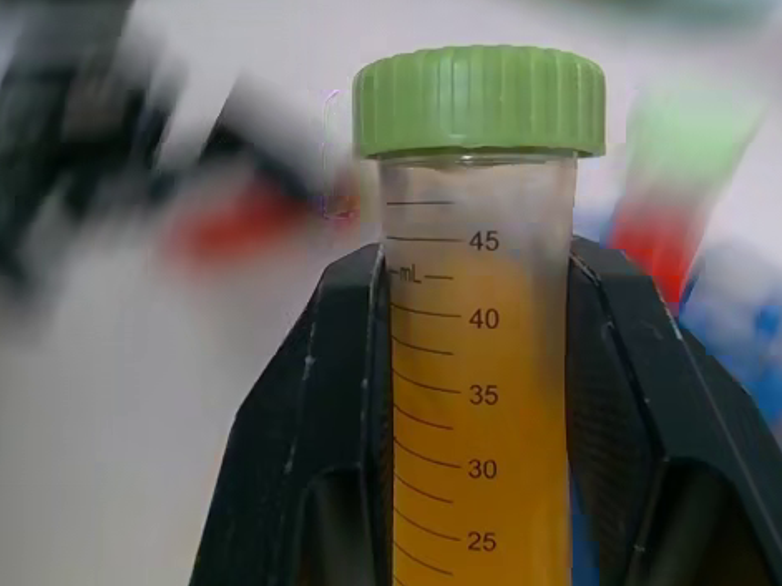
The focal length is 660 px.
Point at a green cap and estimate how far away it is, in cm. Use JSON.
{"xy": [470, 97], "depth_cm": 7.8}
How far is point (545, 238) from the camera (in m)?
0.084
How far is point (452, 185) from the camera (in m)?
0.082
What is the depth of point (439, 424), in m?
0.087
